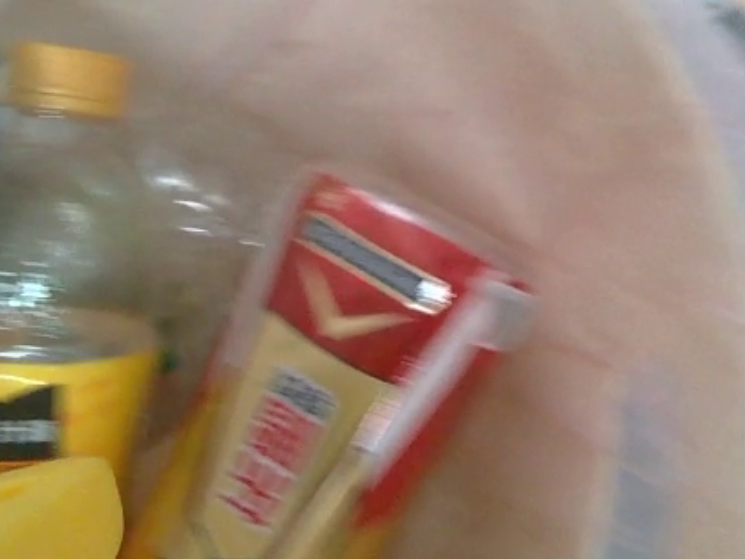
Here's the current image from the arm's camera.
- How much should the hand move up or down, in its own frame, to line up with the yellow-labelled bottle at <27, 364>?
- 3.5 centimeters down
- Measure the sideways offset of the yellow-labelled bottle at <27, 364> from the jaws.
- 10.6 centimeters to the left
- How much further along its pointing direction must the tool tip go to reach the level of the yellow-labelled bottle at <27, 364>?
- 6.7 centimeters
